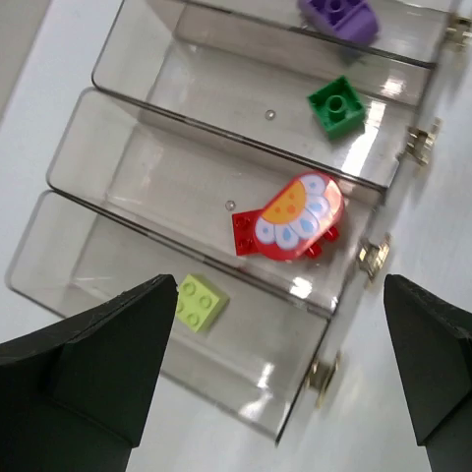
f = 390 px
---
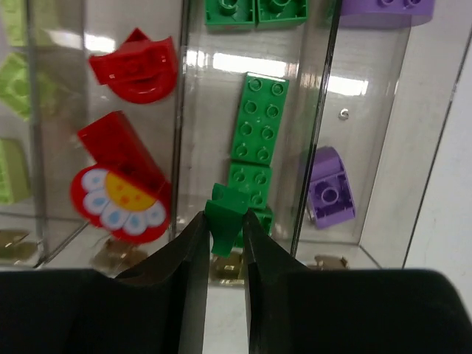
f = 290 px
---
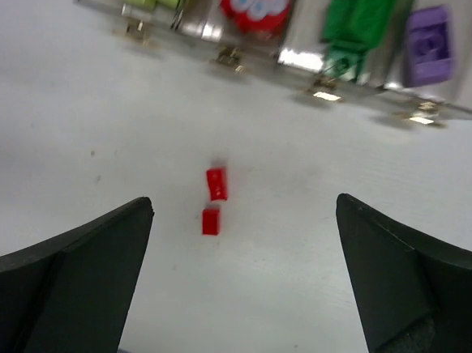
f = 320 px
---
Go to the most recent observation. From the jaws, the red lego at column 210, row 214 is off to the left as seen in the photo.
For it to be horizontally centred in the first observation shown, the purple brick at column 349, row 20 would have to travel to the left.
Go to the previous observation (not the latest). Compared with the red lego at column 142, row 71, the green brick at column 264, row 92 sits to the right in the photo.
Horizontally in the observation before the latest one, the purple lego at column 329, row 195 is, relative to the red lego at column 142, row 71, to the right.
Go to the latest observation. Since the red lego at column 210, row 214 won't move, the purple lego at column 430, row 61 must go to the left in the image to meet it.
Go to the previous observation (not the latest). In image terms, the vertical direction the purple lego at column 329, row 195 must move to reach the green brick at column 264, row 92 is up.
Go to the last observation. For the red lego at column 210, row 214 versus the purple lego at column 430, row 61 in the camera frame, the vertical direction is down.
